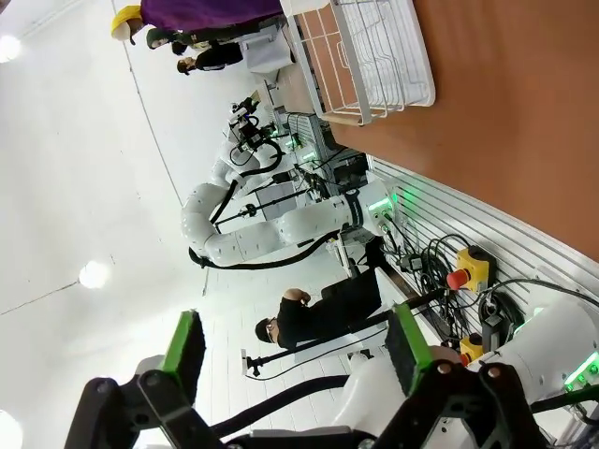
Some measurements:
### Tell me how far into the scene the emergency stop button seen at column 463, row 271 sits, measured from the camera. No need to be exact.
0.7 m

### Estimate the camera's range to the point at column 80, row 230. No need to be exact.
4.5 m

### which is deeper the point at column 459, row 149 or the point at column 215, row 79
the point at column 215, row 79

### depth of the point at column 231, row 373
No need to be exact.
3.2 m

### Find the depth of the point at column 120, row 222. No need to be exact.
4.6 m

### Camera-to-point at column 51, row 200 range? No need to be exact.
4.2 m

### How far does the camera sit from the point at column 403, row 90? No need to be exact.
0.6 m

